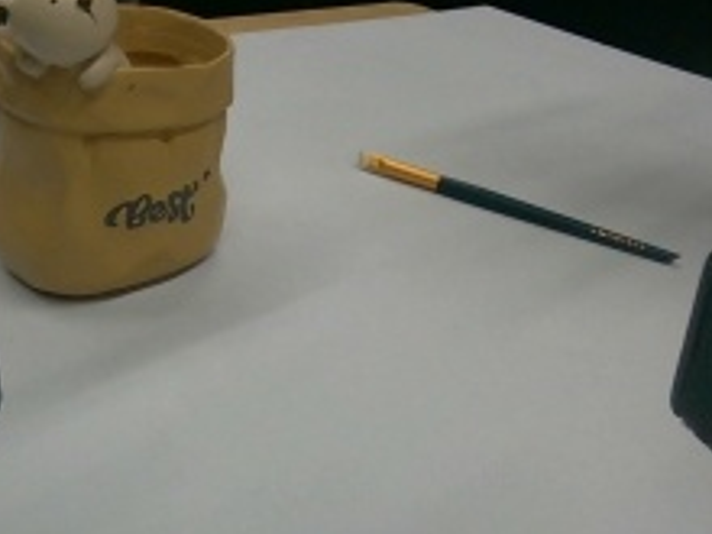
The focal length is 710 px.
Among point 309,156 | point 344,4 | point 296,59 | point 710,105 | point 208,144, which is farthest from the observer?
point 344,4

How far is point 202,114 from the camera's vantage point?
0.219 metres

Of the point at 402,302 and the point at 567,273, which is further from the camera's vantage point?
the point at 567,273

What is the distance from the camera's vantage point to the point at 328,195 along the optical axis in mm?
325

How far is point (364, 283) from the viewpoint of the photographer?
0.268 m

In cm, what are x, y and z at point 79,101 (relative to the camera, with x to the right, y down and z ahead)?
(-7.8, -4.6, 19.3)

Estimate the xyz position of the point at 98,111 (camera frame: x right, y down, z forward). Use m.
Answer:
(-0.073, -0.044, 0.196)

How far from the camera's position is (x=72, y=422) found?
18.4 cm

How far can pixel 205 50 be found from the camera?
24.4cm

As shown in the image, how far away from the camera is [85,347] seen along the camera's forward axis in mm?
210

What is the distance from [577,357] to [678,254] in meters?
0.105

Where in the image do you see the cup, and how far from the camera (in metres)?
(105, 160), 0.205 metres

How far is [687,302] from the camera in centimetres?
29.7

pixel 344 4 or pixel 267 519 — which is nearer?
pixel 267 519

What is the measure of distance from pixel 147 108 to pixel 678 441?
7.44 inches

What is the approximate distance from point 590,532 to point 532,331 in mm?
87

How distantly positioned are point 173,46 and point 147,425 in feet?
0.457

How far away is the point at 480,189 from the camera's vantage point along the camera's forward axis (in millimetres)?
343

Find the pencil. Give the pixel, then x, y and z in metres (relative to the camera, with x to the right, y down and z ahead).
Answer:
(519, 205), at (0.075, -0.028, 0.338)
